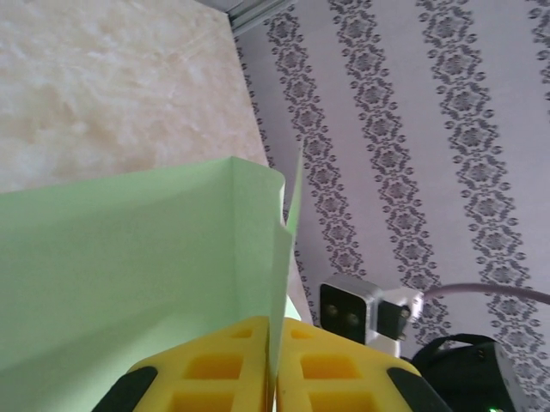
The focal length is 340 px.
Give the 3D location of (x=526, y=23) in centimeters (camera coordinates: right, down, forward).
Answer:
(37.3, -27.0, 48.7)

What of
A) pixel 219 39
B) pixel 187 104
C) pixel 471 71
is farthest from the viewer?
pixel 219 39

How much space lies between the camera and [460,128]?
0.55m

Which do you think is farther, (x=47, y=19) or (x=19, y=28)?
(x=47, y=19)

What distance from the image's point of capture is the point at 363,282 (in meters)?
0.22

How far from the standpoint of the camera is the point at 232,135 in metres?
0.56

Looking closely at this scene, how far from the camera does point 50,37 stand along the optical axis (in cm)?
32.8

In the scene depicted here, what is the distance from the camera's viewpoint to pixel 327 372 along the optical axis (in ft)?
0.23

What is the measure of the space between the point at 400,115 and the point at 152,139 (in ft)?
1.38

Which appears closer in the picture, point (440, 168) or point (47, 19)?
point (47, 19)

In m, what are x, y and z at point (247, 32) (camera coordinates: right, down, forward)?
(-0.044, -0.359, 0.683)

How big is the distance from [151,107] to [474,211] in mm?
531

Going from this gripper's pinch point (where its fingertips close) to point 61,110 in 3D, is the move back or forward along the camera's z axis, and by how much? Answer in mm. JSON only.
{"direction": "forward", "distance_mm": 230}

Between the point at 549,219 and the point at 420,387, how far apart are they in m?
0.62

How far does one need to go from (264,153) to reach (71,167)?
1.213 feet

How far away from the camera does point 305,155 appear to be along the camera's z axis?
2.249ft

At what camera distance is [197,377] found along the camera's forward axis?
6.9cm

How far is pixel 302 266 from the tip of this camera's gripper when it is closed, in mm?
655

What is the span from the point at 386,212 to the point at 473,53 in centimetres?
29.1

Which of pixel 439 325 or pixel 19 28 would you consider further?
pixel 439 325

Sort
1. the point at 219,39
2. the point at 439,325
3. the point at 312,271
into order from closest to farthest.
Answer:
the point at 219,39, the point at 439,325, the point at 312,271

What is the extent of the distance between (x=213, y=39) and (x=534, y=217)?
0.60 m

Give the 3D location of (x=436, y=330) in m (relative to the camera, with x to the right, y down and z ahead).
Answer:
(0.320, 0.233, 0.641)

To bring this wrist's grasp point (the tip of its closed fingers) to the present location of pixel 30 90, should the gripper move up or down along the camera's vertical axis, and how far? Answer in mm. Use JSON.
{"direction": "up", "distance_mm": 142}

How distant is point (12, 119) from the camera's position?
0.29 metres

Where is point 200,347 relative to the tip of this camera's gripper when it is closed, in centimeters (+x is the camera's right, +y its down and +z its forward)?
(-1.5, -0.5, -2.2)

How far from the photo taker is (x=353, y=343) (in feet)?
0.24
